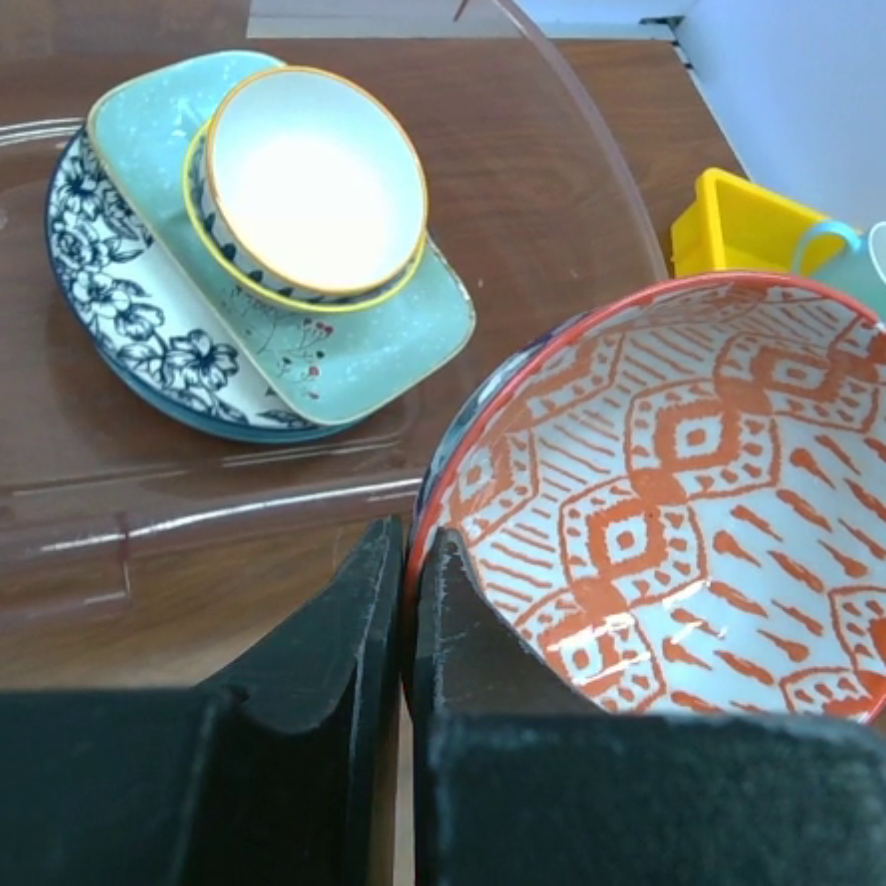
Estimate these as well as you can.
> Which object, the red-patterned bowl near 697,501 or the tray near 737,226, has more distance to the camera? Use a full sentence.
As for the red-patterned bowl near 697,501 and the tray near 737,226, the farther away is the tray.
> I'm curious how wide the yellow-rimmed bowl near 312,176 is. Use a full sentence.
The breadth of the yellow-rimmed bowl near 312,176 is about 0.110 m.
